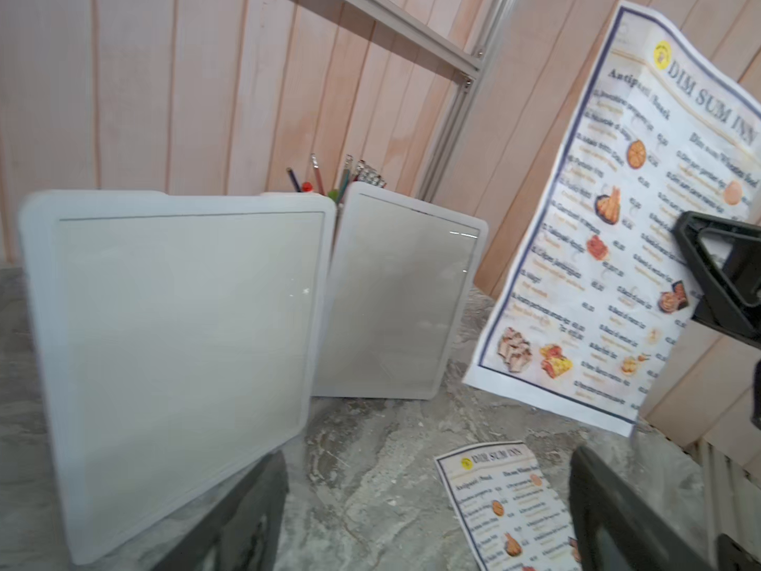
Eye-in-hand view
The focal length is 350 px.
Input: Moving sideways, through which edge could the DIM SUM INN menu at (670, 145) leave the frame only after the longer trip: left or right?
A) left B) right
Output: A
Input: If this photo were cropped to just its right half, would most of the DIM SUM INN menu survive the crop?
A) yes B) no
Output: A
